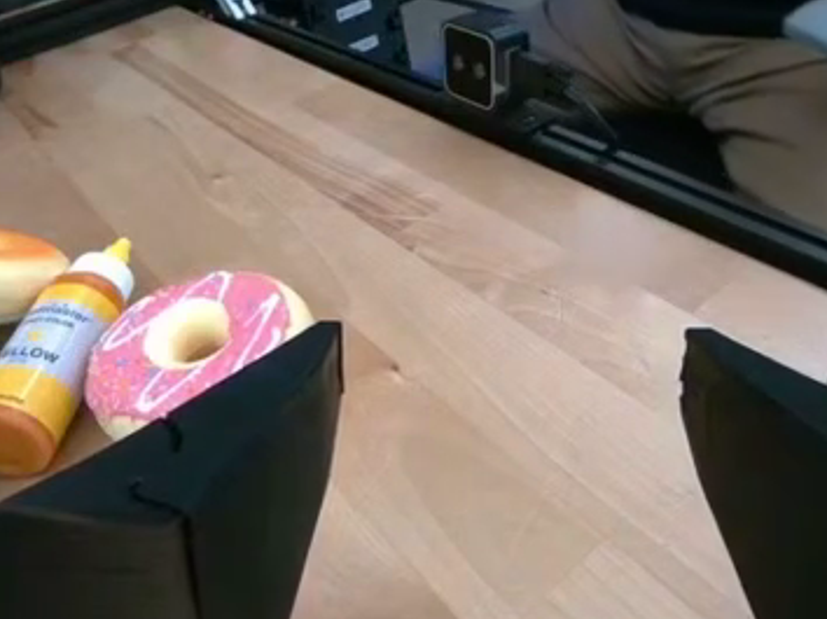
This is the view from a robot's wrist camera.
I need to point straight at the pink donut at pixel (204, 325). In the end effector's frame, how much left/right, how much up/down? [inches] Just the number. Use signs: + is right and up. -3.9, -3.1
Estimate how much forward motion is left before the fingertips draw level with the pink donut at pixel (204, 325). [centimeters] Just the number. 16.3
